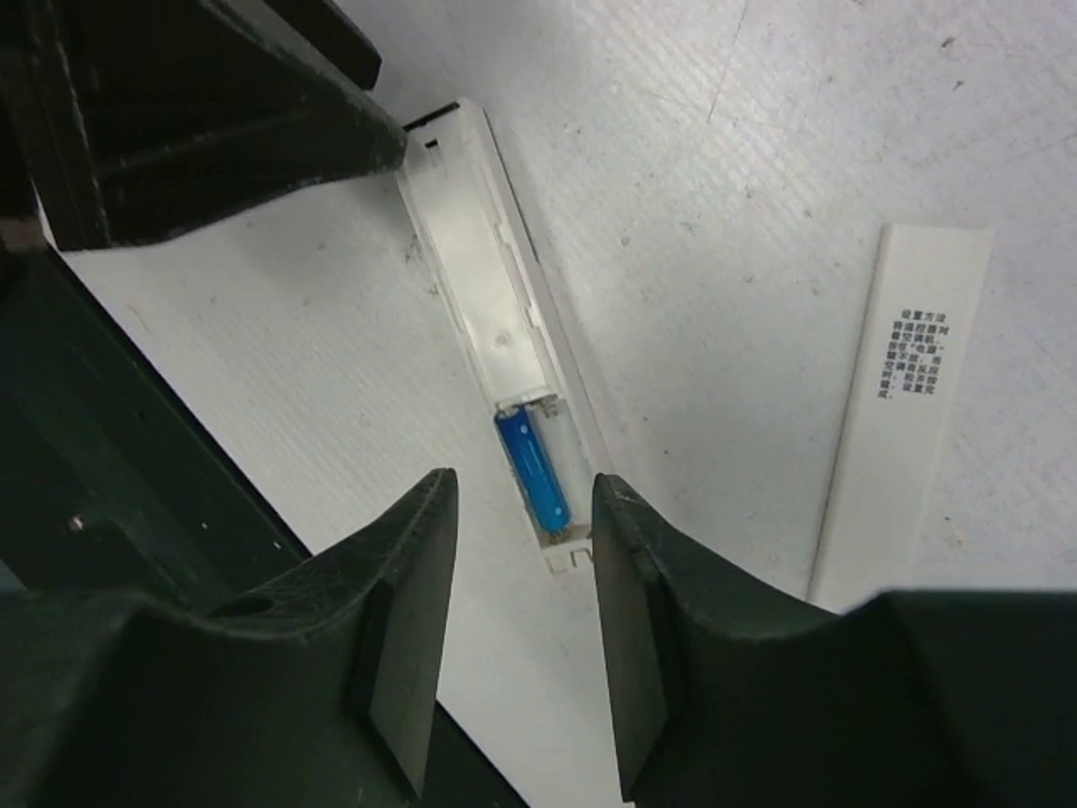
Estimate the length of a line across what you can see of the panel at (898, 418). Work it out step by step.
Real size ≈ 2.7 cm
Edge pixels: (847, 408), (942, 427)
Size in pixels = sqrt((942 - 847)^2 + (427 - 408)^2) = 97 px
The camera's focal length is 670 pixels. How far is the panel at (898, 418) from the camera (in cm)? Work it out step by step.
Distance from the camera = focal length * real size / size in pixels = 670 * 2.7 / 97 = 18.6 cm
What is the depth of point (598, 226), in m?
0.21
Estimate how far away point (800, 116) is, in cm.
19.0
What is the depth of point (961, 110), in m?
0.18
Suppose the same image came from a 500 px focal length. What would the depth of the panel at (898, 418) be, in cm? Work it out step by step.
Distance from the camera = focal length * real size / size in pixels = 500 * 2.7 / 97 = 13.9 cm
